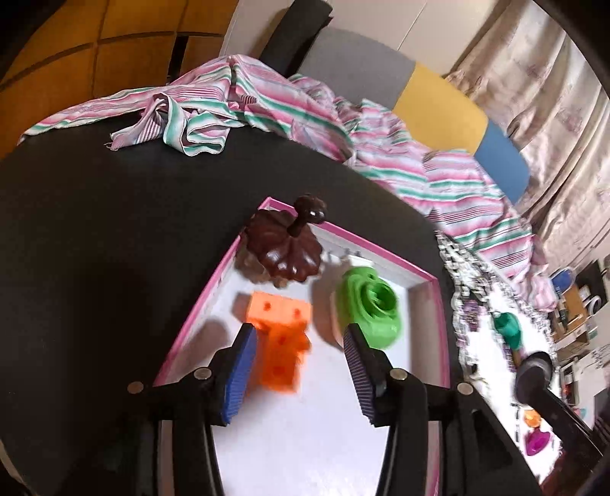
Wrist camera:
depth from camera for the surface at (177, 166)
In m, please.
0.228 m
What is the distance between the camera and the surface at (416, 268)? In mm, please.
213 mm
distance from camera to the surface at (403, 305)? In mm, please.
219 mm
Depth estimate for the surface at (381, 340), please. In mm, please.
150 mm
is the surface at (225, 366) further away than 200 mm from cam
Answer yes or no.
no
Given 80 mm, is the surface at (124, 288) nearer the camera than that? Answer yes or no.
no
